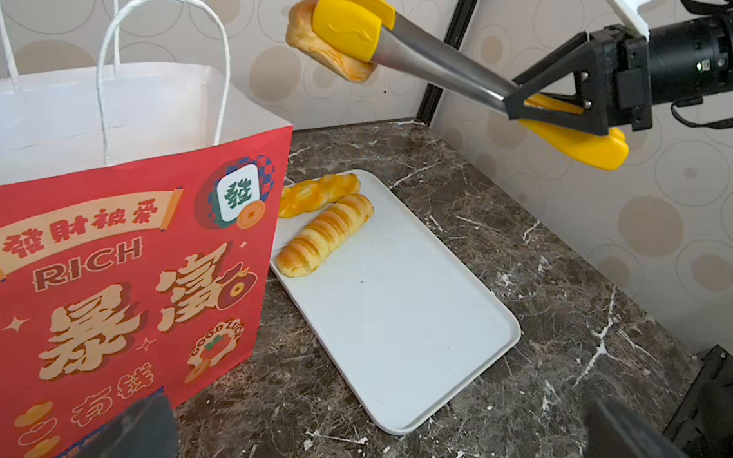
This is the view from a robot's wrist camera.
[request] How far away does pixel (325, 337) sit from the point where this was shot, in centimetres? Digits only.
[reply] 53.3
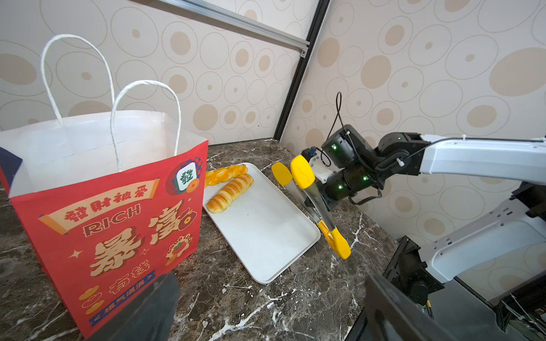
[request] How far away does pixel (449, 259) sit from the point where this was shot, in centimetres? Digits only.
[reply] 42.3
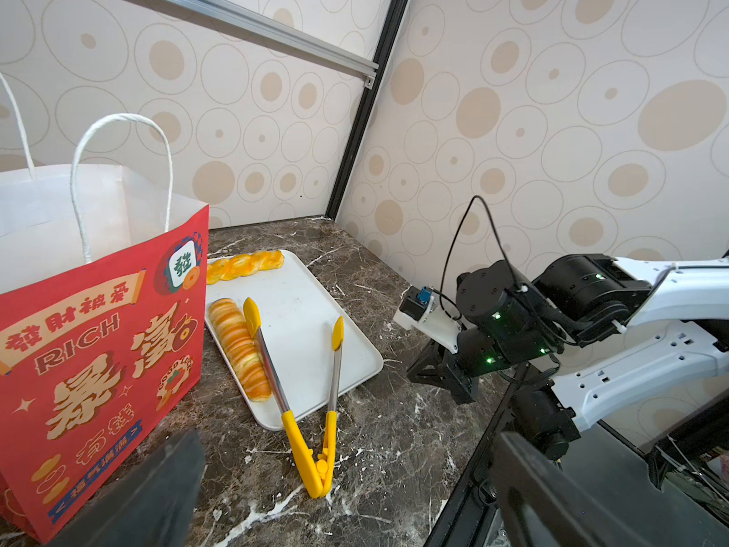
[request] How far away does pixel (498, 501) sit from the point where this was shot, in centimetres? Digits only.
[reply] 9.4
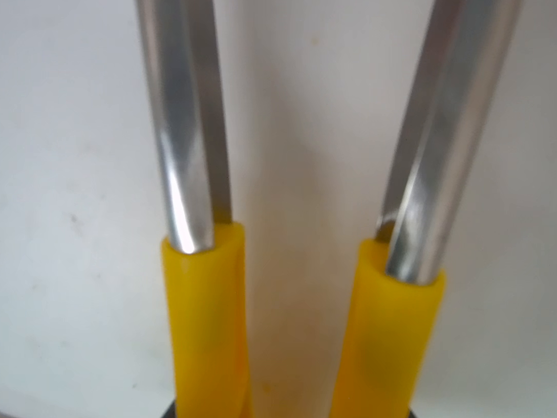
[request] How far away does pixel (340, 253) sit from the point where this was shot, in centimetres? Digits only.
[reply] 9.3
